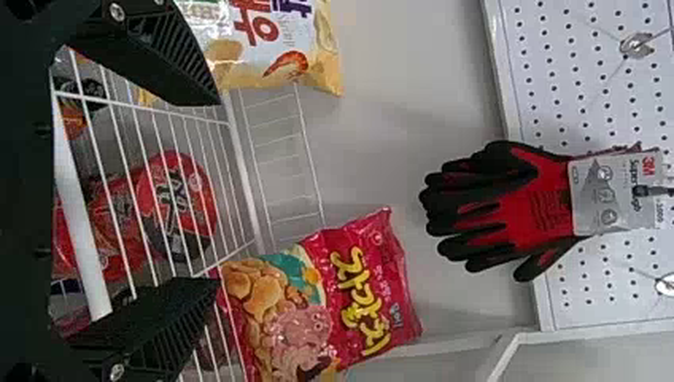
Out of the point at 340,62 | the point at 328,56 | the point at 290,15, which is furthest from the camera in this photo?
the point at 340,62

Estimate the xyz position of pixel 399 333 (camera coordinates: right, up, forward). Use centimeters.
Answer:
(6.5, -16.3, 39.1)

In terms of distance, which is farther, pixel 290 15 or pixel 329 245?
pixel 329 245

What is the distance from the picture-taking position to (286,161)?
476 millimetres

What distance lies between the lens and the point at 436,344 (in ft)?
1.472

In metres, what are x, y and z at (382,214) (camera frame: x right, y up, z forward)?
(0.050, -0.031, 0.438)

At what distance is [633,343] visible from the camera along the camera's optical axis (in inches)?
16.57

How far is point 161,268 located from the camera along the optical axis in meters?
0.459

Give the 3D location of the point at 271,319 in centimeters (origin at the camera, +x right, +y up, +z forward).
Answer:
(-7.8, -14.2, 37.7)

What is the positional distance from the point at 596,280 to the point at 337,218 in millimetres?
324

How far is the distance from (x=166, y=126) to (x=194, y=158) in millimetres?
60

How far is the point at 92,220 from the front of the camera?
1.349ft

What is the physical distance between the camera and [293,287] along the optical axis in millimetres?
391

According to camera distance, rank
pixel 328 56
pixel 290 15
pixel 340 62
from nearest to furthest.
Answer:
1. pixel 290 15
2. pixel 328 56
3. pixel 340 62

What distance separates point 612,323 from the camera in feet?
1.347

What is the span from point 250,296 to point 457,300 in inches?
10.54

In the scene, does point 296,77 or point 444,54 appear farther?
point 444,54

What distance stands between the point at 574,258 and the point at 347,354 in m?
0.293

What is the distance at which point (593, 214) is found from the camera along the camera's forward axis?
1.107ft

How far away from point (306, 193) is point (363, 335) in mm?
196

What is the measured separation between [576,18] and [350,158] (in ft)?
0.999

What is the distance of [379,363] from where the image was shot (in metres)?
0.487

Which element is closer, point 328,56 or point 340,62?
point 328,56
